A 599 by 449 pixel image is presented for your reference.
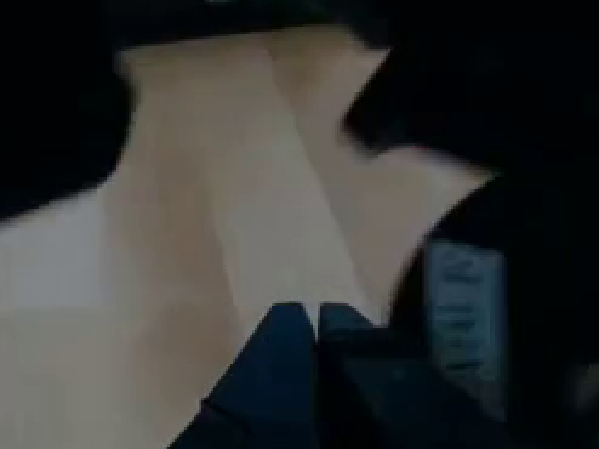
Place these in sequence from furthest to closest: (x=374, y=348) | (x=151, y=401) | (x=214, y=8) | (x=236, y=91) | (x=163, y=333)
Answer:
(x=214, y=8) → (x=236, y=91) → (x=163, y=333) → (x=151, y=401) → (x=374, y=348)

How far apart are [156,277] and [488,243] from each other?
0.194 metres

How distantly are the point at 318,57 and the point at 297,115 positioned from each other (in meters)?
0.057

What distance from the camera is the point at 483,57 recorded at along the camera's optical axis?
0.081 meters

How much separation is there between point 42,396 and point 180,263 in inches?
2.75

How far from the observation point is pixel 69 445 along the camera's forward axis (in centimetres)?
22.1

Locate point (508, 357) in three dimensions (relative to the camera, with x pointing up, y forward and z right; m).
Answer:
(-0.016, 0.097, 0.025)

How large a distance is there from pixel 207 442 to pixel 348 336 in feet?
0.103

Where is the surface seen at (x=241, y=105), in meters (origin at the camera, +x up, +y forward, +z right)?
(0.056, 0.366, -0.028)

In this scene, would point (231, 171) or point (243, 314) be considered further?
point (231, 171)

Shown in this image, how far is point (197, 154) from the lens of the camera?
0.334m

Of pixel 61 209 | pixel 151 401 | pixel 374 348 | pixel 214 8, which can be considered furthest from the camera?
pixel 214 8

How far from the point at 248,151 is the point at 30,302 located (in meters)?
0.114

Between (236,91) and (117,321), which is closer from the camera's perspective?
(117,321)

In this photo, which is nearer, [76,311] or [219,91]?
[76,311]

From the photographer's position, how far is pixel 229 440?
67 millimetres

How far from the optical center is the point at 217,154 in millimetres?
333

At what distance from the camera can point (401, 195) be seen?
1.020 ft

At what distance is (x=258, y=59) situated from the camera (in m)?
0.400

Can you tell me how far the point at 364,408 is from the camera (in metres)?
0.076

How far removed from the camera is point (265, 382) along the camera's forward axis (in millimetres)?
79

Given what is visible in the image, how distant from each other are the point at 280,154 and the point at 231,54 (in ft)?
0.317

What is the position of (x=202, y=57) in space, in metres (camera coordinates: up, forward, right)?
(0.087, 0.403, -0.051)
